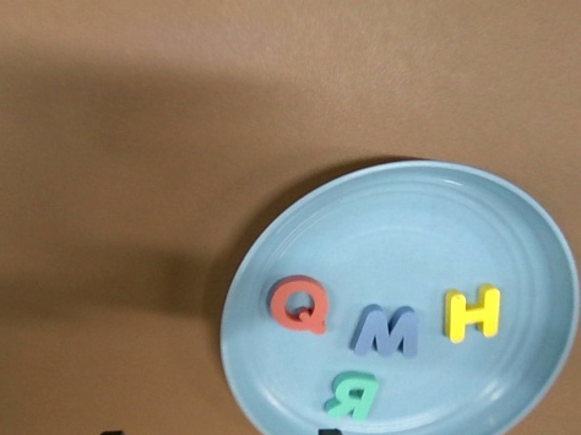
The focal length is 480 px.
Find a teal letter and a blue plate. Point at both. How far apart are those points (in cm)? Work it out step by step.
Teal letter: at (354, 389), depth ≈ 29.8 cm
Blue plate: at (392, 235), depth ≈ 25.9 cm
Gap in the image plane ≈ 9.4 cm
Depth gap = 29.8 − 25.9 = 3.9 cm
Straight-line distance = √(gap in the image plane² + depth gap²) = √(9.4² + 3.9²) = 10.2 cm
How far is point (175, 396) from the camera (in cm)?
30.4
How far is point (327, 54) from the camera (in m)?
0.23
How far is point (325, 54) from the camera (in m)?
0.23
